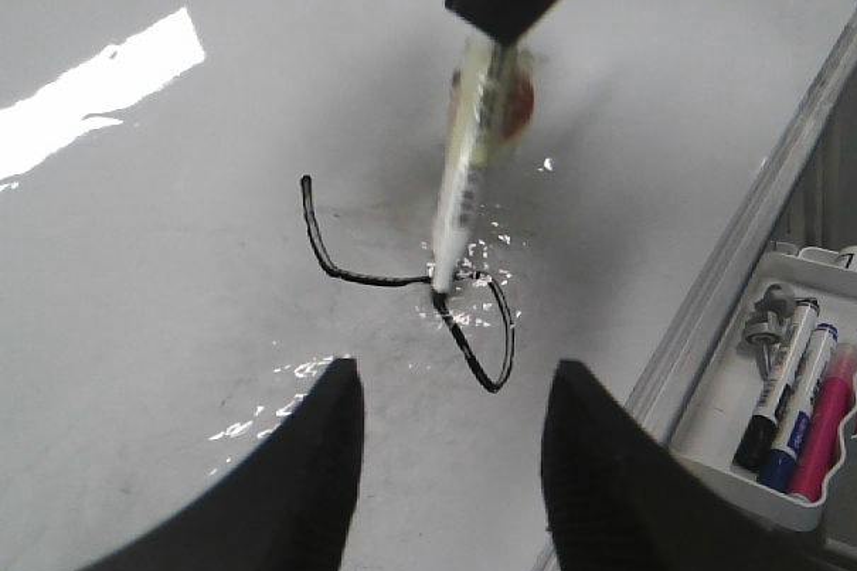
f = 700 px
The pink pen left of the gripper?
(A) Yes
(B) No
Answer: (B) No
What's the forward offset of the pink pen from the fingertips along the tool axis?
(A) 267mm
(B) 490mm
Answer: (A) 267mm
